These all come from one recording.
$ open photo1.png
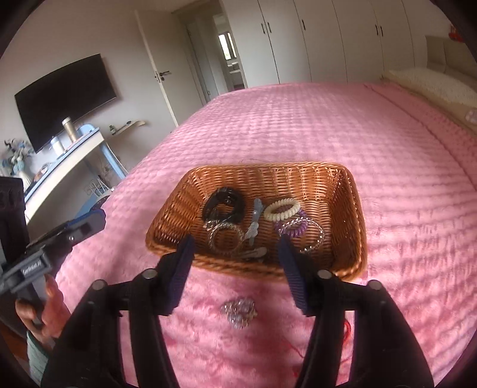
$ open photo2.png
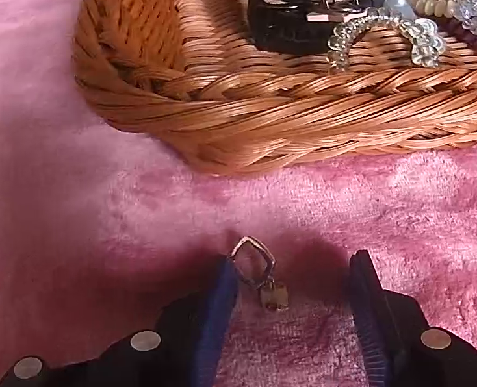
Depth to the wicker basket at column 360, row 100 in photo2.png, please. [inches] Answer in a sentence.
Measured from the camera, the wicker basket at column 360, row 100 in photo2.png is 3.4 in away.

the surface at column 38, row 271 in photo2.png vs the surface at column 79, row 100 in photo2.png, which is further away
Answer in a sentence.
Comparing the surface at column 79, row 100 in photo2.png and the surface at column 38, row 271 in photo2.png, the more distant object is the surface at column 79, row 100 in photo2.png.

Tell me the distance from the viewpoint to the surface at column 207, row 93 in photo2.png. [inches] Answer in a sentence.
From where the picture was taken, the surface at column 207, row 93 in photo2.png is about 3.3 in away.

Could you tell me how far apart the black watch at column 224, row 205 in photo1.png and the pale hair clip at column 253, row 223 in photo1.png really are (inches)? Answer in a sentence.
Taking depth into account, the black watch at column 224, row 205 in photo1.png and the pale hair clip at column 253, row 223 in photo1.png are 2.7 in apart.

